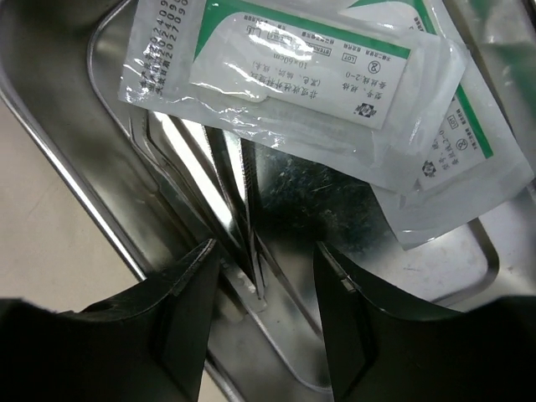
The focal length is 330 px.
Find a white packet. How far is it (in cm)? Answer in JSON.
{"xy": [383, 154], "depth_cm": 13.7}
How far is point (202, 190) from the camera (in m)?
0.156
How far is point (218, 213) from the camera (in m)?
0.158
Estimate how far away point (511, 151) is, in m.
0.131
